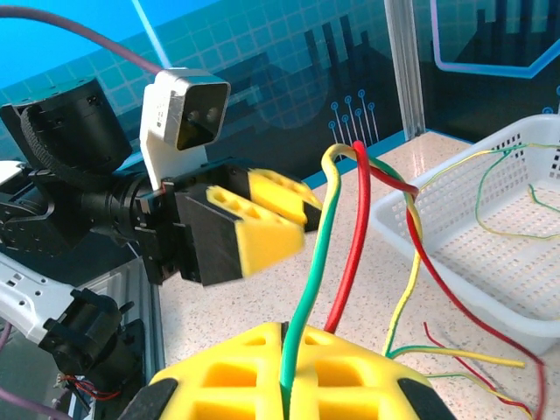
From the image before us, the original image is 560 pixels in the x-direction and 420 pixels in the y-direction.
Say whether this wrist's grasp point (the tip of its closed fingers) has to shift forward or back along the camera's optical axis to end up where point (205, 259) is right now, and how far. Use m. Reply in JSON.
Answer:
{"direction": "forward", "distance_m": 0.107}

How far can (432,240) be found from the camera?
510 millimetres

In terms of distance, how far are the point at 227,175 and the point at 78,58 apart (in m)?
0.53

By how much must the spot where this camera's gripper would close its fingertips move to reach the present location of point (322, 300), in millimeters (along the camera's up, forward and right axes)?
(-94, 412, 59)

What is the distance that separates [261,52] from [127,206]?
55.6 cm

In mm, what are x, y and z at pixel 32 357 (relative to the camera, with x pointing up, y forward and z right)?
(-262, 617, -452)

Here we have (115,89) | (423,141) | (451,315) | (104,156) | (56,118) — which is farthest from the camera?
(423,141)

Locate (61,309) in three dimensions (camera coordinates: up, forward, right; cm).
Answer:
(-11.7, 41.5, -26.9)

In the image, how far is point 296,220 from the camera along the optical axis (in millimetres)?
229

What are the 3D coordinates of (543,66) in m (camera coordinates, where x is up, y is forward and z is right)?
(0.233, 0.535, 0.414)

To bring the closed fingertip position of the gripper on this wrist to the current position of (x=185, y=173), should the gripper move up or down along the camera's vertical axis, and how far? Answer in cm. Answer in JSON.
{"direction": "up", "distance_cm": 6.1}

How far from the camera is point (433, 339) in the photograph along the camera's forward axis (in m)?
0.40

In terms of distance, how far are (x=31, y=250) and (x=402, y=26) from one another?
31.31 inches

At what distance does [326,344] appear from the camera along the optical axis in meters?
0.08

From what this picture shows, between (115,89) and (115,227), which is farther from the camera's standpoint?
(115,89)

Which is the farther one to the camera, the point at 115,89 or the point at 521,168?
the point at 115,89

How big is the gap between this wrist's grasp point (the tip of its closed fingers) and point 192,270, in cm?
13.9

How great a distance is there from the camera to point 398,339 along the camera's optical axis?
417 millimetres

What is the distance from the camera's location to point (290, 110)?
0.76 metres

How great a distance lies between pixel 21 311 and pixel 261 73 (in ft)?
1.88

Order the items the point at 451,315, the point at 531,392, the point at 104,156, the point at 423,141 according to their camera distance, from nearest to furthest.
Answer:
the point at 104,156 < the point at 531,392 < the point at 451,315 < the point at 423,141

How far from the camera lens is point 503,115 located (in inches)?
25.21

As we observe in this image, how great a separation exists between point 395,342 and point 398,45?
0.65 m

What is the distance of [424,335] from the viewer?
410 mm

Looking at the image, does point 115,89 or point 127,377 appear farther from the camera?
point 115,89

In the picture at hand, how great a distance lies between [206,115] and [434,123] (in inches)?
29.97

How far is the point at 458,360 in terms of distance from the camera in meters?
0.37
